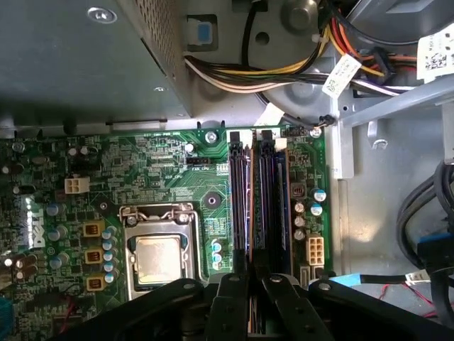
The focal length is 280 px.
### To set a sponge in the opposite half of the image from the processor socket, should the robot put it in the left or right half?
Right

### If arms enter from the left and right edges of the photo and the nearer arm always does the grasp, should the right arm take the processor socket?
No

